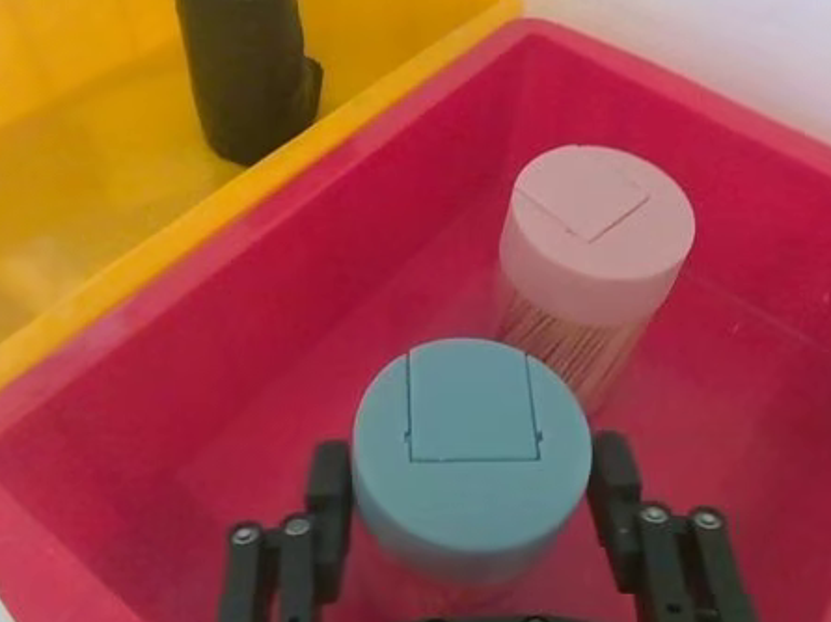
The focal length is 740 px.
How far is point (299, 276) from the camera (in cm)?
22.1
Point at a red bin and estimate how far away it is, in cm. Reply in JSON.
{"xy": [64, 440], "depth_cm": 17.4}
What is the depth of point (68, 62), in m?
0.319
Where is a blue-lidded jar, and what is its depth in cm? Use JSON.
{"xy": [470, 459], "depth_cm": 15.4}
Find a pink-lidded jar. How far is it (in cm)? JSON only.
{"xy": [597, 243], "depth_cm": 18.3}
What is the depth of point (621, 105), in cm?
25.4
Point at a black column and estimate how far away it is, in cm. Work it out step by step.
Location: (239, 10)
Opposite edges: (179, 25), (299, 10)
Apparent size = sqrt((299 - 179)^2 + (25 - 10)^2) = 121 px
Real size ≈ 4.3 cm
Depth = focal length * real size / apparent size = 740 * 4.3 / 121 = 26.3 cm
